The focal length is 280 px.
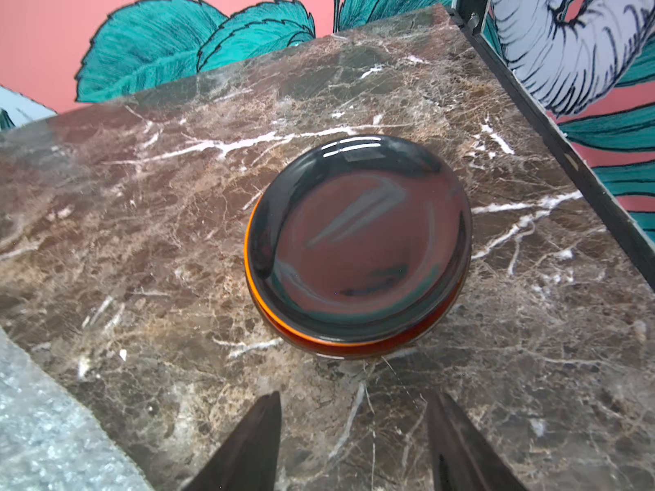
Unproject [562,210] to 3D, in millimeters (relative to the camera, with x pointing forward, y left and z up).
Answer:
(190, -174, 24)

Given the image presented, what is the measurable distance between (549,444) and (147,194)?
0.360m

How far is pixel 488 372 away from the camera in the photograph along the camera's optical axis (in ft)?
0.513

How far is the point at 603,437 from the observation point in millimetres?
132

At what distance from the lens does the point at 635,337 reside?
0.147 meters

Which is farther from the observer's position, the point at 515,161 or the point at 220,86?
the point at 220,86

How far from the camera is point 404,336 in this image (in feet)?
0.493

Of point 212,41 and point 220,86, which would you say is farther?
point 212,41

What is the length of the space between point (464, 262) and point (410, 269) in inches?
1.20

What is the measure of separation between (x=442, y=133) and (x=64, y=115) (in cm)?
46.4

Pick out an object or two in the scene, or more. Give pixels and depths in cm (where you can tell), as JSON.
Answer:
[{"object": "dark red plate", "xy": [321, 349], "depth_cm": 15.8}, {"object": "bare table", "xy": [130, 213], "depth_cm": 27.9}, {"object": "black plate", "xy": [360, 237]}, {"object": "orange plate", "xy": [258, 293], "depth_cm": 17.7}]

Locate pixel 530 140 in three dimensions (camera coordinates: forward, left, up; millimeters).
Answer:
(223, -173, 84)

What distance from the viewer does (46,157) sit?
348 millimetres

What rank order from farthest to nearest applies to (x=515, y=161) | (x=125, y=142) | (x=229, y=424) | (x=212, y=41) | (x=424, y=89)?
(x=212, y=41), (x=125, y=142), (x=424, y=89), (x=515, y=161), (x=229, y=424)

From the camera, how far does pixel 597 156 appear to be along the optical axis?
0.795 feet

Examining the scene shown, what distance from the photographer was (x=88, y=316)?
0.235 meters

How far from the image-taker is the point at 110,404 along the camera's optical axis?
0.199m

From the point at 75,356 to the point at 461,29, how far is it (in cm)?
48.4
